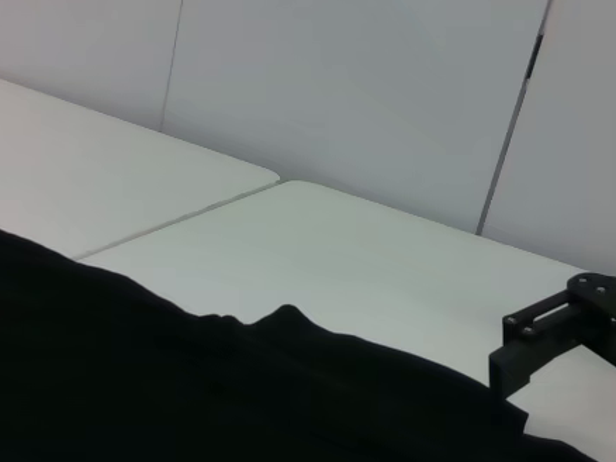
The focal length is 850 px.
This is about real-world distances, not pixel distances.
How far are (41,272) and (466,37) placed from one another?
1.557ft

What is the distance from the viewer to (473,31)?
811mm

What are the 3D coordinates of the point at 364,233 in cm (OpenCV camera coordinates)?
(5.1, 0.2, 77.5)

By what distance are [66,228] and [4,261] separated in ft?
0.31

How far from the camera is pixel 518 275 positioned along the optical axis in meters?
0.76

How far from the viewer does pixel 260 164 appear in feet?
3.02

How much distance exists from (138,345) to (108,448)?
9.3 centimetres

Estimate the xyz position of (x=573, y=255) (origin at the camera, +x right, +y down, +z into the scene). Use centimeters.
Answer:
(24.9, 2.3, 83.1)

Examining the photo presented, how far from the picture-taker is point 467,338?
1.969 ft

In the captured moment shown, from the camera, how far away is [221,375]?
1.495 feet

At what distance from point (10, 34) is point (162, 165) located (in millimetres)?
318

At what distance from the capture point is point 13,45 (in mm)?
1001

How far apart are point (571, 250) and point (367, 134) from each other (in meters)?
0.22

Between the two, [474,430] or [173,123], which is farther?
[173,123]

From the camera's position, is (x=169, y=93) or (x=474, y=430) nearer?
(x=474, y=430)

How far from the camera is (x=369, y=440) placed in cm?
43.1

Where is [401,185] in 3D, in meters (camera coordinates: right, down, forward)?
(0.094, -0.046, 0.872)

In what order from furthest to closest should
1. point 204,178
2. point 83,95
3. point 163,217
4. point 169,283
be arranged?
1. point 83,95
2. point 204,178
3. point 163,217
4. point 169,283

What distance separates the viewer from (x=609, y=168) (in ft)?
2.63

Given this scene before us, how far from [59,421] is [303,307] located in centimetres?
22.8

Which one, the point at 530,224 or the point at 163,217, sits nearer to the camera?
the point at 163,217

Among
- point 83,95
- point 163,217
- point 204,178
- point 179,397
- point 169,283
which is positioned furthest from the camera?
point 83,95

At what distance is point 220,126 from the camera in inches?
36.60
